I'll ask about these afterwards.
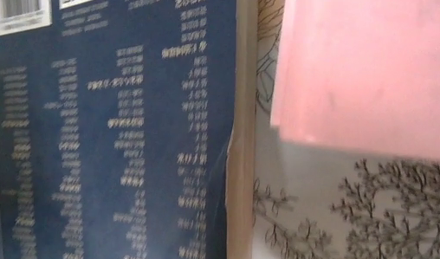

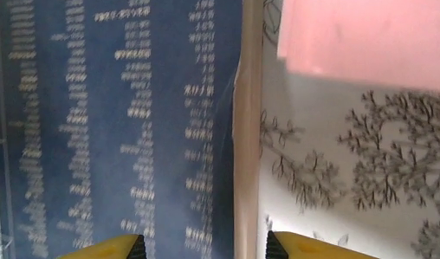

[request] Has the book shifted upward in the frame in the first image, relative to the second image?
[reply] no
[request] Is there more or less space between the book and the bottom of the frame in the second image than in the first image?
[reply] more
